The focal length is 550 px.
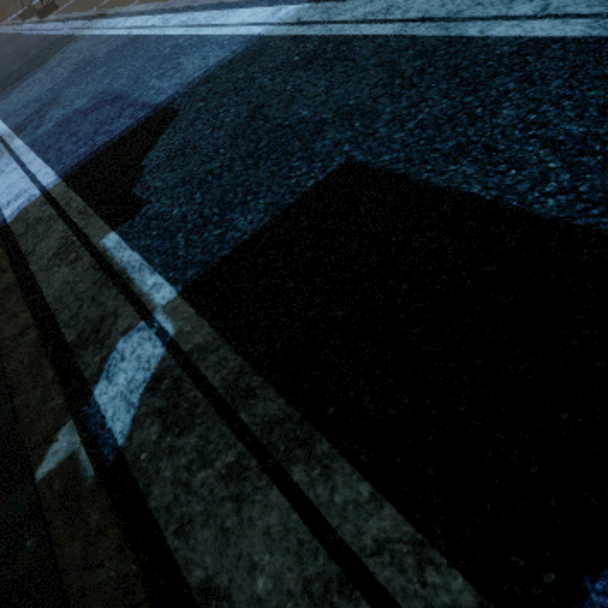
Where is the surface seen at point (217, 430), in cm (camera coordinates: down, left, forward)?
(55, 37, 232)

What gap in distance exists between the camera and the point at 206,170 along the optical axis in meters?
4.46

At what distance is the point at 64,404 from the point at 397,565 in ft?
6.83

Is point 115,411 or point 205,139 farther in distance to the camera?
point 205,139

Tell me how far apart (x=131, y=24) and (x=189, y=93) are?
6424 mm

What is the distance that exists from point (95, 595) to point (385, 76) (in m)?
3.85

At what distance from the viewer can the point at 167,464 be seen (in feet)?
7.59

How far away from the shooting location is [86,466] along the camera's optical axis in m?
2.47

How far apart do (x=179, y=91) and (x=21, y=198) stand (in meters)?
2.08

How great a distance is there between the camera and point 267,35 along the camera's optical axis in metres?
6.54

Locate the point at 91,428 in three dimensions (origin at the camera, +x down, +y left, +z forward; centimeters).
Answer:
(64, 107, 275)

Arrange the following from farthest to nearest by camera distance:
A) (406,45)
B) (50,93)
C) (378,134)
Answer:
(50,93), (406,45), (378,134)

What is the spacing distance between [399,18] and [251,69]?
5.18 feet

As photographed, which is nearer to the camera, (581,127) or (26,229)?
(581,127)

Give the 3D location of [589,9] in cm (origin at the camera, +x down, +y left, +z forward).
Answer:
(-180, -178, 363)

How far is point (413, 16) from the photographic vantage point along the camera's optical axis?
493cm

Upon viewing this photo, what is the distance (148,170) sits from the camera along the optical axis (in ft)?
16.6

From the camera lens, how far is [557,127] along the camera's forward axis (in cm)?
286

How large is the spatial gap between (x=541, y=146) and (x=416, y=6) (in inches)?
114

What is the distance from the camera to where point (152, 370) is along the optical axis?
9.34 ft

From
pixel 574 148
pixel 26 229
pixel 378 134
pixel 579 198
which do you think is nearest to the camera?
pixel 579 198

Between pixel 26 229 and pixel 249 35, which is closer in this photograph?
pixel 26 229

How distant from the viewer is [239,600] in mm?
1715
